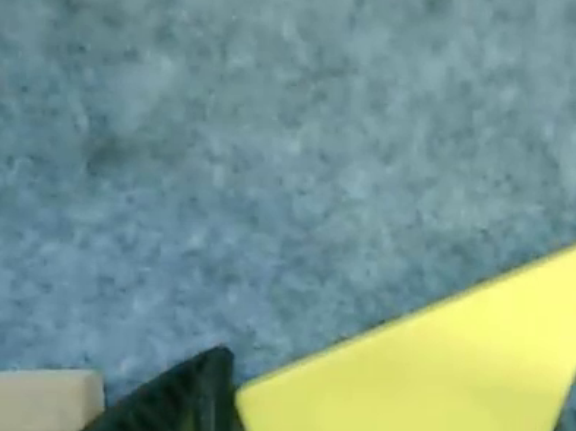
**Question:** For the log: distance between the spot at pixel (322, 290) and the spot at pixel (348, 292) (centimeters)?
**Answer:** 0.5 cm

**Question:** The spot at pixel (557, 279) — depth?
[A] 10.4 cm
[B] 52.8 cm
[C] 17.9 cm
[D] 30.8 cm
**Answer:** A

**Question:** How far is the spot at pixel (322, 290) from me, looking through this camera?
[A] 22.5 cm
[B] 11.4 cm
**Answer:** B

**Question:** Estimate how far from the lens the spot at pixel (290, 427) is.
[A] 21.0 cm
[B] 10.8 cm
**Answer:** B

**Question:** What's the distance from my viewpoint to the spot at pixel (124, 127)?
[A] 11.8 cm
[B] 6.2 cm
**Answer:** A

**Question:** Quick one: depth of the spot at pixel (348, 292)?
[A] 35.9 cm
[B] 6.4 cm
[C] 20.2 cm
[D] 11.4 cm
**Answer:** D

